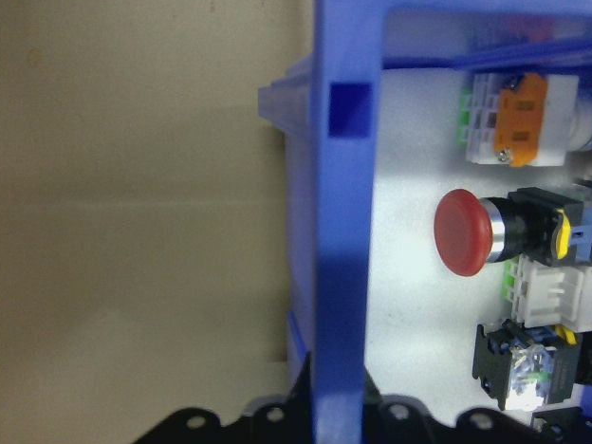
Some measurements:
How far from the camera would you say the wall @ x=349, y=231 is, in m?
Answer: 0.10
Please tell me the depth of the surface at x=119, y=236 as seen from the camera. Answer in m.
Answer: 0.25
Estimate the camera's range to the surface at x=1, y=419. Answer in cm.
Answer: 27
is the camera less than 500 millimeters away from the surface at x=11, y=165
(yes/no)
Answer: Yes
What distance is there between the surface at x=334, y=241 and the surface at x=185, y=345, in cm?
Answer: 21
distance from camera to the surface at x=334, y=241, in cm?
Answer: 10
